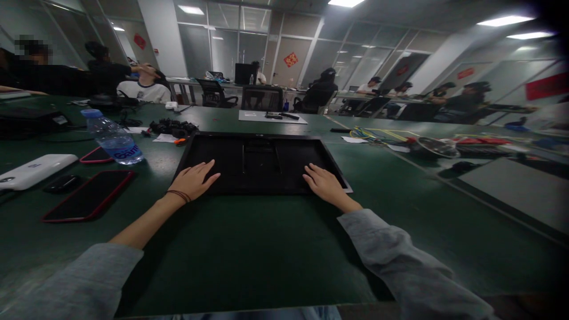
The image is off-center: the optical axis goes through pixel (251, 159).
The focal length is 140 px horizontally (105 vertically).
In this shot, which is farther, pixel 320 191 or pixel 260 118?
pixel 260 118

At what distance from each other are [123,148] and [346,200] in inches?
23.99

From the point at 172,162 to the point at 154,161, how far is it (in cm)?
6.4

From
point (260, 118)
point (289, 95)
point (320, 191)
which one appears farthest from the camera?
point (289, 95)

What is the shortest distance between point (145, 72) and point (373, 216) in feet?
7.462

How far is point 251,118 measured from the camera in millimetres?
938

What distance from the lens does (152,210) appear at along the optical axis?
25.5 cm

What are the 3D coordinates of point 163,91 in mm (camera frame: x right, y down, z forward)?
(-944, -975, 1485)

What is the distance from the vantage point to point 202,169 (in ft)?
1.174

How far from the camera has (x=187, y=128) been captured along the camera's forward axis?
65.5 cm

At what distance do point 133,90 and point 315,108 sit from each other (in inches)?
113.26

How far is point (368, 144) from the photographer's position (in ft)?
2.438

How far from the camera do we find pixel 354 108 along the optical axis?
478.5 cm

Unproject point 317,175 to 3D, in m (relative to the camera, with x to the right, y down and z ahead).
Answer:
(0.183, 0.057, 0.380)

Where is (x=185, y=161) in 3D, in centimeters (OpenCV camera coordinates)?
(-18.7, 0.9, 39.2)

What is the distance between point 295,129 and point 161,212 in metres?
0.846

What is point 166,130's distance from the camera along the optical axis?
635 millimetres

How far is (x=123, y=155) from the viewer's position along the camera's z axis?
1.320 feet

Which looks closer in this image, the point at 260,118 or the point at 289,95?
the point at 260,118

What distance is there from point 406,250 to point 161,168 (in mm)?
591

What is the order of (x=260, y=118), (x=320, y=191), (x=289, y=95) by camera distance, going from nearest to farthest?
(x=320, y=191) → (x=260, y=118) → (x=289, y=95)

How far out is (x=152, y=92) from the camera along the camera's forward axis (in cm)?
148.4
